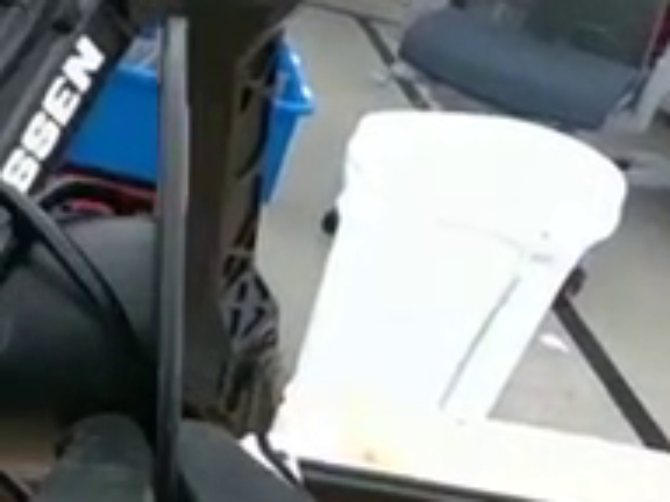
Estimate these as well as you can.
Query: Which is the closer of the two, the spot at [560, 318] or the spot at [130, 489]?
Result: spot at [130, 489]
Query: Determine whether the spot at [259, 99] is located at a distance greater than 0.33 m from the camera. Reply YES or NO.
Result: YES
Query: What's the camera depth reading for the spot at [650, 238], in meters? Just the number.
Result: 3.66
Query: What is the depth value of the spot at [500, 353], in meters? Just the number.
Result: 2.02
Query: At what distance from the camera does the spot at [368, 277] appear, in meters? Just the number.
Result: 1.89
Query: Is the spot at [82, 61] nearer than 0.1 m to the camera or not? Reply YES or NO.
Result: NO
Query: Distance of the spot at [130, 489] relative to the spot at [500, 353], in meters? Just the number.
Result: 1.96
